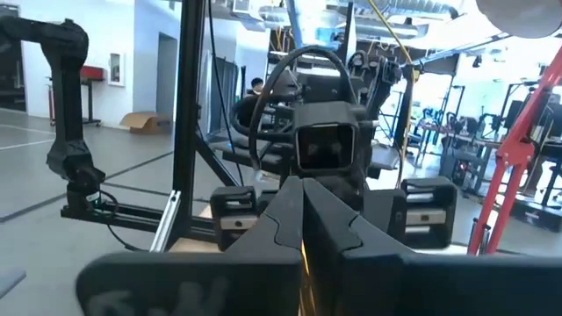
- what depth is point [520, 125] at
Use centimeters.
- 43cm
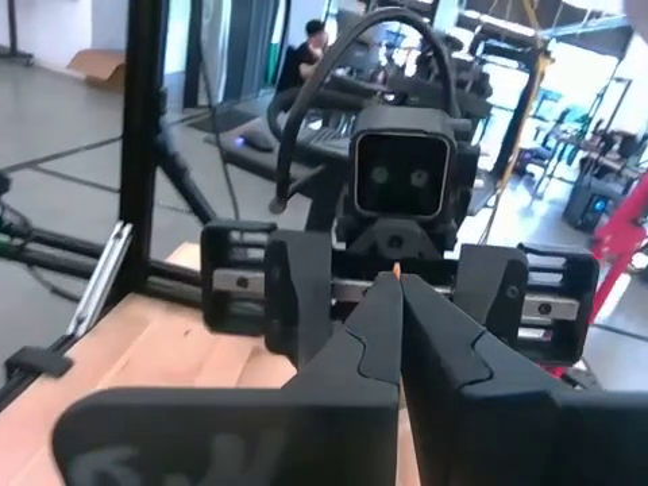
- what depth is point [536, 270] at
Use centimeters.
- 19cm
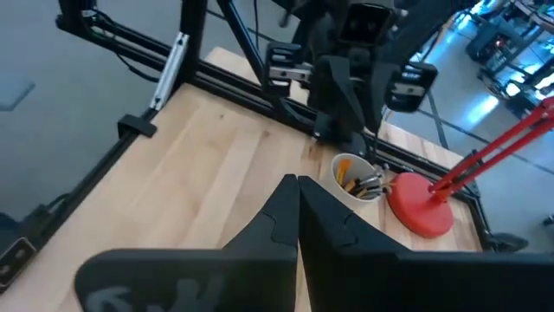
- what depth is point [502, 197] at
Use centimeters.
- 228cm
